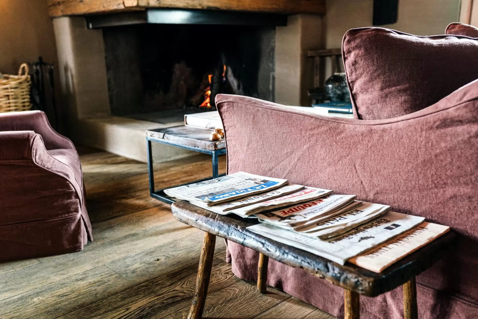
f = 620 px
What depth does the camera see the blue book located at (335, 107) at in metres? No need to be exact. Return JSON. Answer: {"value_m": 3.4}
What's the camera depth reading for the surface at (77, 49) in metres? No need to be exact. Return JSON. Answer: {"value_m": 4.3}
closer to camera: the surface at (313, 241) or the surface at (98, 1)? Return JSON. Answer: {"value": "surface at (313, 241)"}
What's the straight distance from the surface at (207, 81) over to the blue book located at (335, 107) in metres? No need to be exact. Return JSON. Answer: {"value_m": 1.8}
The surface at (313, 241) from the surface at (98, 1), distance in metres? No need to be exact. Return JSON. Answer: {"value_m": 2.8}
